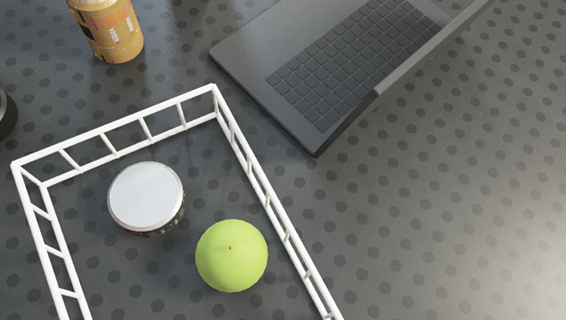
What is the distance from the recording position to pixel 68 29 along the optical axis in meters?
0.615

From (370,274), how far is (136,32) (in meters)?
0.434

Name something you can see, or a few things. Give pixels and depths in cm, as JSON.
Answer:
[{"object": "laptop", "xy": [337, 54], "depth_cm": 61.3}, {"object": "can", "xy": [146, 199], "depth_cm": 48.6}]

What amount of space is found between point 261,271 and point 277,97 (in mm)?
240

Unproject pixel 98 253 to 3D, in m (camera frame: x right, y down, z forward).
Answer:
(-0.212, 0.108, 0.493)

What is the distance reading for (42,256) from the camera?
0.416 meters

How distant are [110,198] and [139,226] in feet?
0.160

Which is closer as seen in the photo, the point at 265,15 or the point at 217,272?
the point at 217,272

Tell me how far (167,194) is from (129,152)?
93 millimetres

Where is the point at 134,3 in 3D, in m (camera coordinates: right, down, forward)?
(-0.222, -0.234, 0.642)

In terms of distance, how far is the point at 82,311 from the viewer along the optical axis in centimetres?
46.0

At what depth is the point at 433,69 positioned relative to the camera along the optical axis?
62.7cm

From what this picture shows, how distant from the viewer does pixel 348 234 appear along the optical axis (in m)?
0.520

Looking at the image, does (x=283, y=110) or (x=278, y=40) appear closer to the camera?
(x=283, y=110)

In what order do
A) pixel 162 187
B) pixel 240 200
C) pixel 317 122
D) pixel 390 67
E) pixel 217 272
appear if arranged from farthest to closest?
pixel 390 67 → pixel 317 122 → pixel 240 200 → pixel 162 187 → pixel 217 272

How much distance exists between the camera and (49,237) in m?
0.497

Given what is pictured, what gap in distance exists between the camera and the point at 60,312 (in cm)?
39.7

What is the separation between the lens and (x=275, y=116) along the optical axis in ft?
1.857
